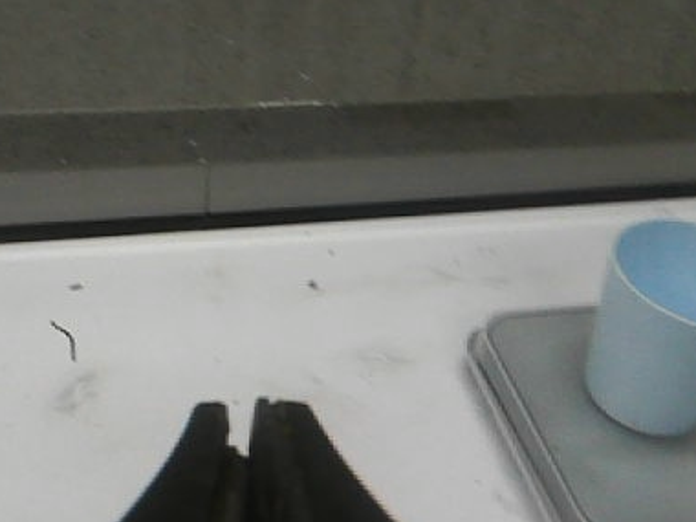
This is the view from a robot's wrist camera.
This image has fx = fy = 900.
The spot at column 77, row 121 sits 50.8 cm from the camera.
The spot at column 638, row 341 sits 41.9 cm from the camera.
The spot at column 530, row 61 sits 61.6 cm from the camera.
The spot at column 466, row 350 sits 51.0 cm from the camera.
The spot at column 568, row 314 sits 51.3 cm from the camera.
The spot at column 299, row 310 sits 54.3 cm from the camera.
